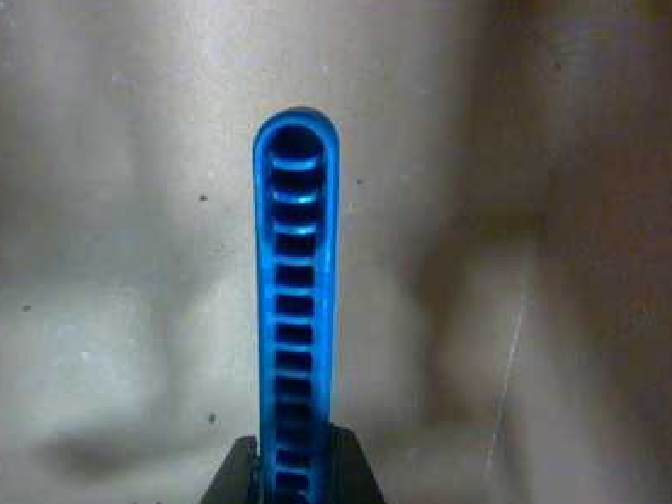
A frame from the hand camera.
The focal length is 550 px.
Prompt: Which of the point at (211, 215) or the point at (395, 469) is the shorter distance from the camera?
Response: The point at (211, 215)

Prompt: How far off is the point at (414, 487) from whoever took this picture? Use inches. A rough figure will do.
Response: Approx. 6 inches

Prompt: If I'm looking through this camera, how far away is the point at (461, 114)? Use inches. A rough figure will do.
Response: Approx. 5 inches

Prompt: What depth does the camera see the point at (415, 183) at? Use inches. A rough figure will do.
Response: Approx. 5 inches

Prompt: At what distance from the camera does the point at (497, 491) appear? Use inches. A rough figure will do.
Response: Approx. 6 inches

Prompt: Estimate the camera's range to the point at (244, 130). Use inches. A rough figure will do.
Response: Approx. 5 inches

